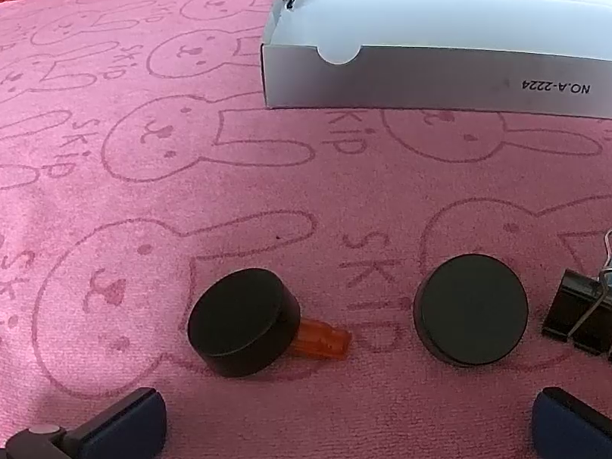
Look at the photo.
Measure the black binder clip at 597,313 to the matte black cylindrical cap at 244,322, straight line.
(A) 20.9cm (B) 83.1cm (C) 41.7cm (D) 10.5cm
D
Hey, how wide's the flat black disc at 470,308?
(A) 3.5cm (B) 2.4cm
A
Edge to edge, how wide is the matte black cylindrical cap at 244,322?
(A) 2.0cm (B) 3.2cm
B
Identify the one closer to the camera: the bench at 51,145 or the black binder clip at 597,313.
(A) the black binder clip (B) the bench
A
